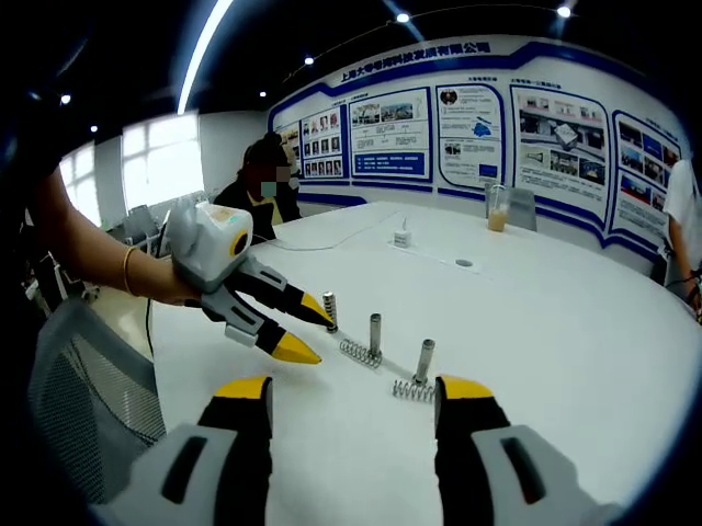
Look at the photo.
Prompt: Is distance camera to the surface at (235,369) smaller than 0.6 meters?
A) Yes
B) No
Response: A)

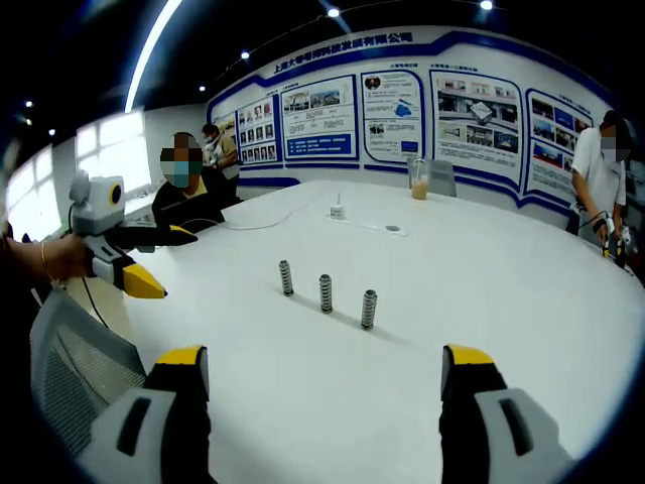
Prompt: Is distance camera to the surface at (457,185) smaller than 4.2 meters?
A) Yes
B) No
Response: A)

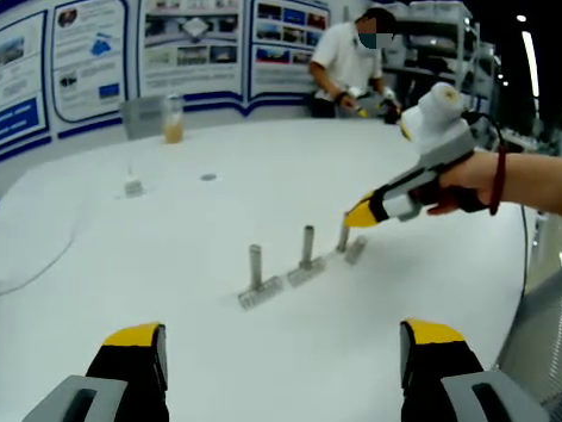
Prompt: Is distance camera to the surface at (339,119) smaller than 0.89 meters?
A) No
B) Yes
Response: A)

